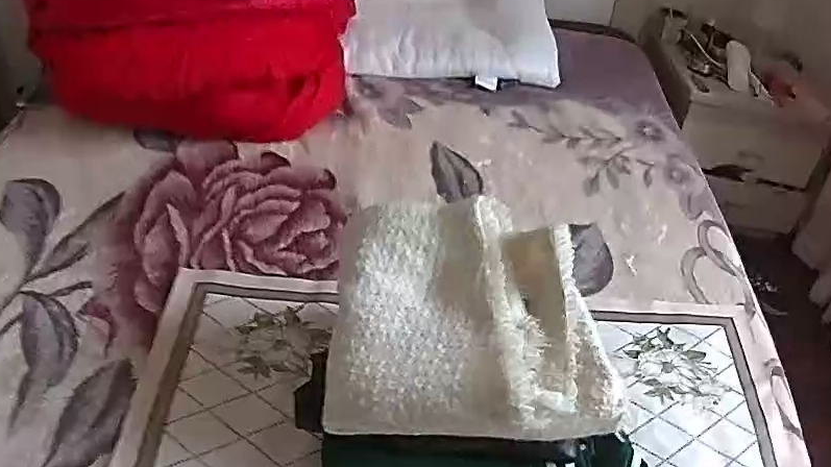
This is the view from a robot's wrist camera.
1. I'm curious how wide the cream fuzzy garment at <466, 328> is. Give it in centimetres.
Probably around 29.0 cm.
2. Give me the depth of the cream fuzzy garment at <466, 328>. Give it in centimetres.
70.0 cm from the camera.
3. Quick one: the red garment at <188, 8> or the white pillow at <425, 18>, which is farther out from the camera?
The farther one is the white pillow.
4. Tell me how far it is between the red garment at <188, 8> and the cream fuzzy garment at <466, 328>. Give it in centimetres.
I get 82.7 cm.
